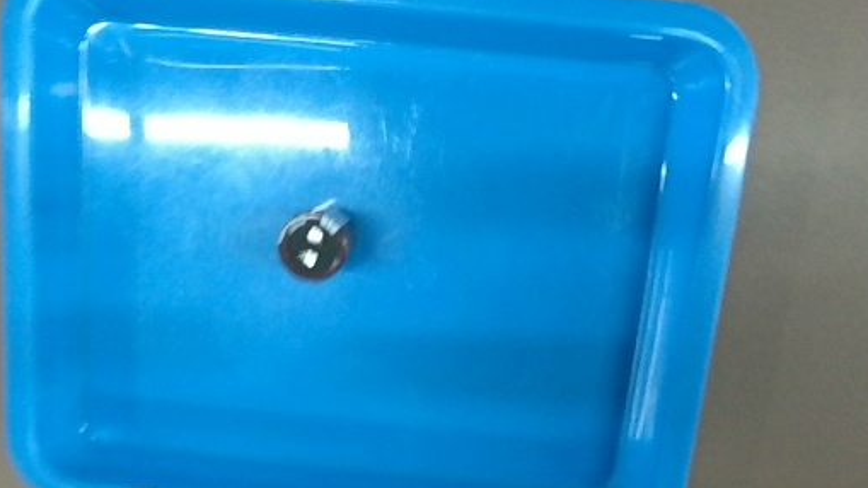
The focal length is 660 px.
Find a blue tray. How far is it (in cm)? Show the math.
Location: (40, 205)
Edge pixels: (4, 225), (723, 290)
Size in the image = √((723 - 4)² + (290 - 225)²) = 722 px
True size ≈ 33.3 cm
Depth = focal length · true size / size in the image = 660 · 33.3 / 722 = 30.4 cm
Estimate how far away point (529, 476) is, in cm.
34.9
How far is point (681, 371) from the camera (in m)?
0.313
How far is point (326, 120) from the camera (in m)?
0.319
